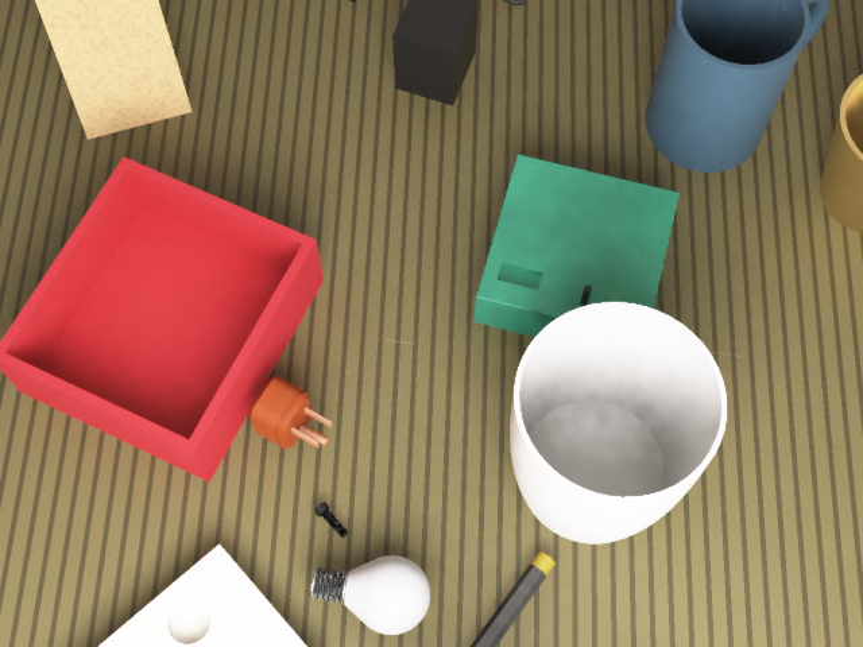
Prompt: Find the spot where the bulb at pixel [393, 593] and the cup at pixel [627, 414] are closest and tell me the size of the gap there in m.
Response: About 0.063 metres

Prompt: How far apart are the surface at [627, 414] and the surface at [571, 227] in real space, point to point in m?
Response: About 0.106 metres

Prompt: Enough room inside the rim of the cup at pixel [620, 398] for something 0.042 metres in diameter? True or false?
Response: True

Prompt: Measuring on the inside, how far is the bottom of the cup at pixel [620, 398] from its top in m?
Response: About 0.107 metres

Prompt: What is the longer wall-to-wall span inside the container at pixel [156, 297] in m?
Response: About 0.120 metres

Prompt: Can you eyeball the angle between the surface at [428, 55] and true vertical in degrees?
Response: About 0°

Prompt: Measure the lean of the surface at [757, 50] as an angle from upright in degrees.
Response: About 0°

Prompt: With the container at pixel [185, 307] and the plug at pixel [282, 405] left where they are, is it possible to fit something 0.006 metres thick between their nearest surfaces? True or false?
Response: True

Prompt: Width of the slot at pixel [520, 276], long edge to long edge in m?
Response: About 0.011 metres

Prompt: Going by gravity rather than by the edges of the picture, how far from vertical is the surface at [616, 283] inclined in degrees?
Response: About 90°

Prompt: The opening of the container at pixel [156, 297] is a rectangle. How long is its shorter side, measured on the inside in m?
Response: About 0.108 metres

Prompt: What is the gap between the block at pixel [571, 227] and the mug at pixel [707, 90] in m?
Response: About 0.037 metres

